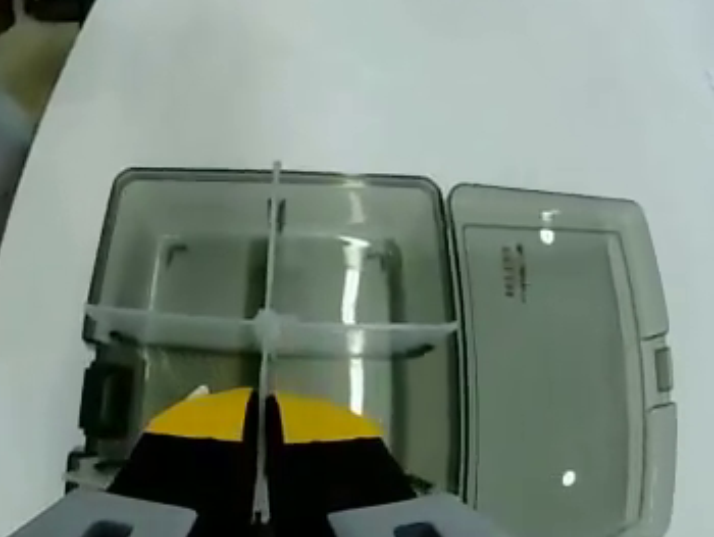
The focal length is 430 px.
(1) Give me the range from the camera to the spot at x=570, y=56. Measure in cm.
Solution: Approx. 26 centimeters.
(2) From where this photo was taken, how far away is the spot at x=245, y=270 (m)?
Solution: Approx. 0.17 meters.
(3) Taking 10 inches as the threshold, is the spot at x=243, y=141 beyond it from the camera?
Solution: No.
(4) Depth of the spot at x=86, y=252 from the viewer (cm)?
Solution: Approx. 16 centimeters.
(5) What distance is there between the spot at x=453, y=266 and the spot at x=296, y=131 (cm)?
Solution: Approx. 11 centimeters.
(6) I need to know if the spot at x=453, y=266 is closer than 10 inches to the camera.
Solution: Yes.
